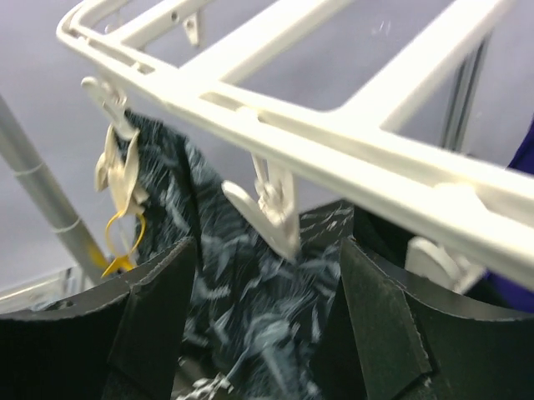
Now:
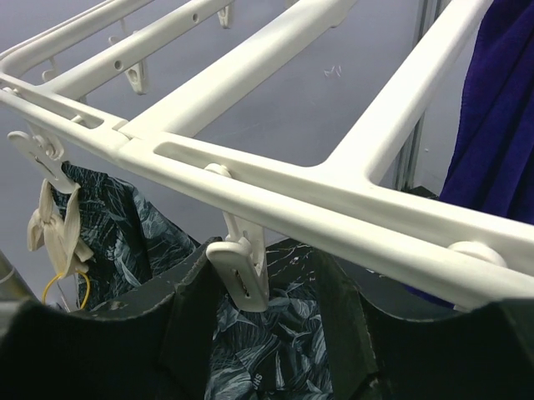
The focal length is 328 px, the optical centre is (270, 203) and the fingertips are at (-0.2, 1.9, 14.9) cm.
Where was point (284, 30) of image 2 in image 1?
out of view
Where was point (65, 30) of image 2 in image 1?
out of view
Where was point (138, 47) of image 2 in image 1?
[196, 0]
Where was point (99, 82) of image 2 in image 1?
[157, 32]
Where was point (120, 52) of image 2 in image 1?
[177, 3]
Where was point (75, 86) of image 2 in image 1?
[137, 36]
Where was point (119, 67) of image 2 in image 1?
[175, 18]
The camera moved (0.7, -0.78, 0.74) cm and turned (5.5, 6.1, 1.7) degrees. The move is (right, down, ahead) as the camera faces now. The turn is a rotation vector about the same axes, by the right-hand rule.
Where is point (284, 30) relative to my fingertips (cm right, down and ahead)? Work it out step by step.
Match in image 1: out of view, so can't triangulate
Estimated depth: about 17.5 cm
Right of the camera = (x - centre x) * depth / focal length = (284 - 270) * 17.5 / 328 = 0.7 cm
Down from the camera = (y - centre y) * depth / focal length = (30 - 203) * 17.5 / 328 = -9.2 cm
From the fingertips = (right, down, depth) - fingertips = (0.7, -9.2, 17.5) - (-0.2, 1.9, 14.9) = (0.9, -11.1, 2.6) cm
Between the fingers? no
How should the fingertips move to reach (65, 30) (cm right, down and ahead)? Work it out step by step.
Match in image 1: out of view, so can't triangulate
Estimated depth: about 21.8 cm
Right of the camera: about -13.8 cm
Down from the camera: about -11.7 cm
From the fingertips = (right, down, depth) - fingertips = (-13.8, -11.7, 21.8) - (-0.2, 1.9, 14.9) = (-13.6, -13.6, 6.9) cm
Between the fingers? no
